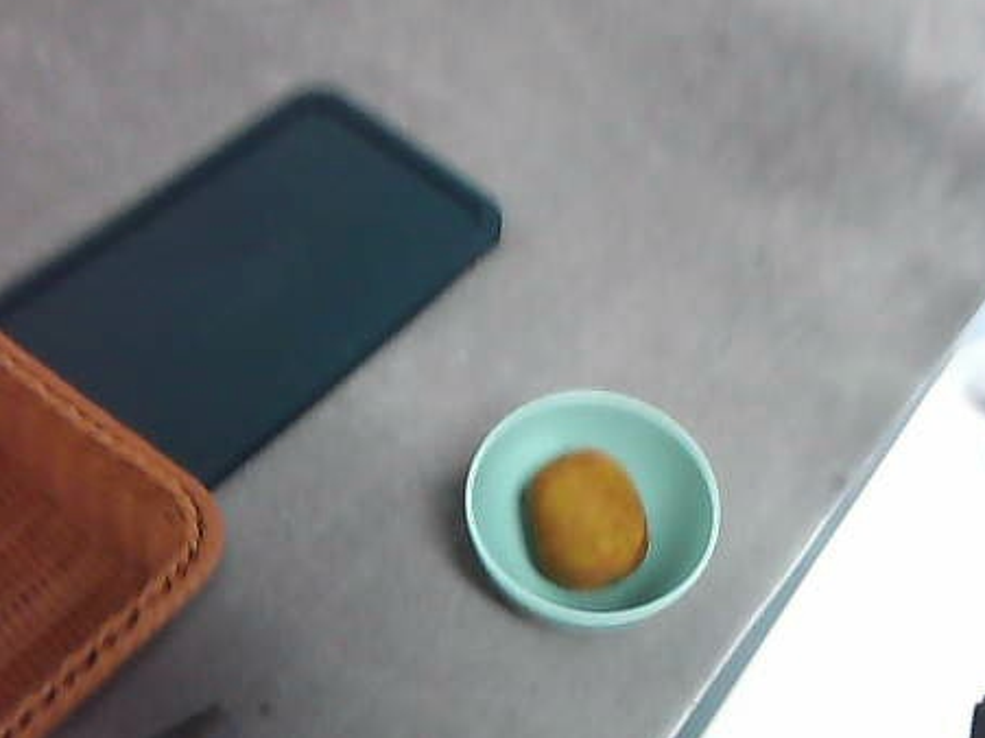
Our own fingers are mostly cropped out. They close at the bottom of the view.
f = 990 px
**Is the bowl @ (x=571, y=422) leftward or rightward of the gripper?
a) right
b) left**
b)

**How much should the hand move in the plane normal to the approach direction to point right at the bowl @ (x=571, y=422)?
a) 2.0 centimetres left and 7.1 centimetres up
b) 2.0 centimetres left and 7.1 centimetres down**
b)

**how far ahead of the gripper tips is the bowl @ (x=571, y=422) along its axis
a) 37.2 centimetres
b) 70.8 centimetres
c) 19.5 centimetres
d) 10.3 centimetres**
a)

